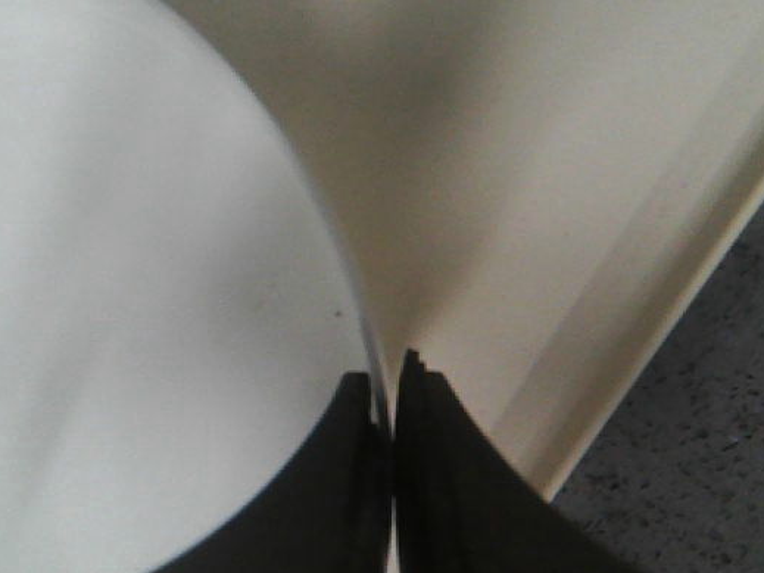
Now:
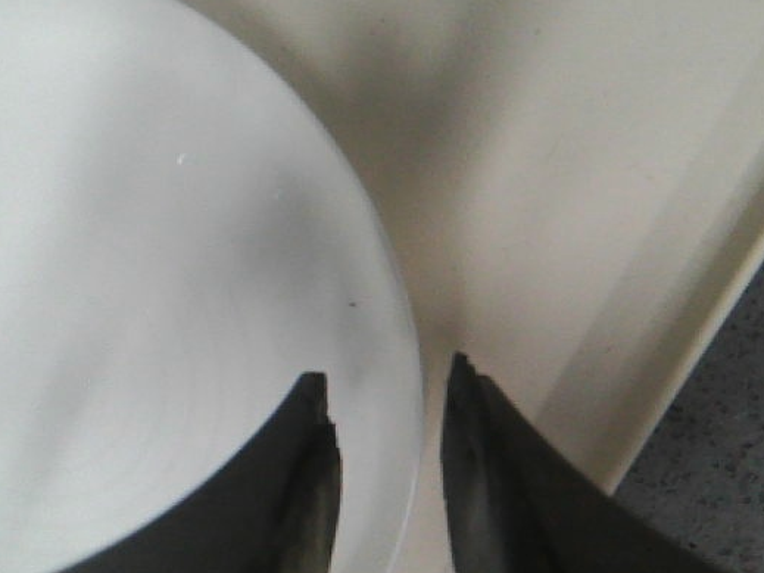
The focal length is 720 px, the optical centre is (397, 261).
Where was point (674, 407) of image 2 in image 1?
[740, 244]
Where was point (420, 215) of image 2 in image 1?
[504, 59]
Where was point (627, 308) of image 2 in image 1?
[700, 149]
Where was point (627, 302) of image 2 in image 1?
[701, 143]
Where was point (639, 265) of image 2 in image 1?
[714, 107]
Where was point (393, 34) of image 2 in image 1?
out of view
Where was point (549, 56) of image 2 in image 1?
out of view
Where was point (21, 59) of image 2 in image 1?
out of view
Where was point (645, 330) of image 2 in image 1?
[716, 170]
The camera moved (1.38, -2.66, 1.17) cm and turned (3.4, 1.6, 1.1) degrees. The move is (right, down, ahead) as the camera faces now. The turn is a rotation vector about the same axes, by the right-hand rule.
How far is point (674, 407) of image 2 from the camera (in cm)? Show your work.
Same point in image 1: (740, 244)
Lens distortion: small
Without the rotation = (740, 244) rotated by (-3.4, -1.6, -1.1) degrees = (716, 280)
Disparity in y = 280 − 407 = -127 px
Pixels from centre = 280 − 261 = 19 px
Depth = (focal length × move down − pixels from centre × move ahead) / disparity = (720 × (-2.66) − 19 × 1.17) / (-127) = (-1915.2 − 22.23) / (-127) = -1937.43 / (-127) = 15.3 cm
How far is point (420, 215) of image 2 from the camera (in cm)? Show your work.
Same point in image 1: (504, 59)
Lens distortion: small
Without the rotation = (504, 59) rotated by (-3.4, -1.6, -1.1) degrees = (479, 103)
Disparity in y = 103 − 215 = -112 px
Pixels from centre = 103 − 261 = -158 px
Depth = (focal length × move down − pixels from centre × move ahead) / disparity = (720 × (-2.66) − (-158) × 1.17) / (-112) = (-1915.2 − (-184.86)) / (-112) = -1730.34 / (-112) = 15.4 cm
